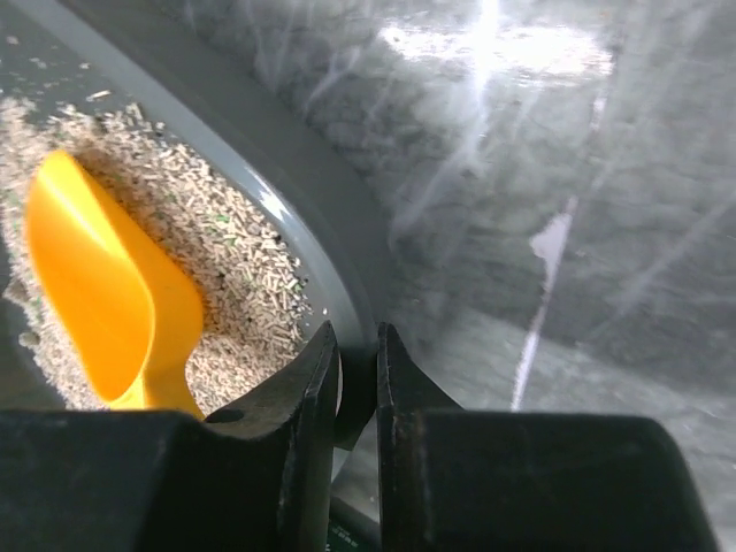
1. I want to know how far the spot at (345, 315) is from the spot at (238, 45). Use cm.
12.2
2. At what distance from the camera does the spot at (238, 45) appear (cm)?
17.2
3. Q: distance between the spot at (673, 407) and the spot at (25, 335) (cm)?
36.5
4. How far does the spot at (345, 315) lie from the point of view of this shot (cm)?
11.5
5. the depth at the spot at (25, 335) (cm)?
30.0
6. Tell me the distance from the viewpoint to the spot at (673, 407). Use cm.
14.0
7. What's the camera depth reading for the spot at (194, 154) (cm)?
17.8
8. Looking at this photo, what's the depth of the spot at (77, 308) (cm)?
20.8
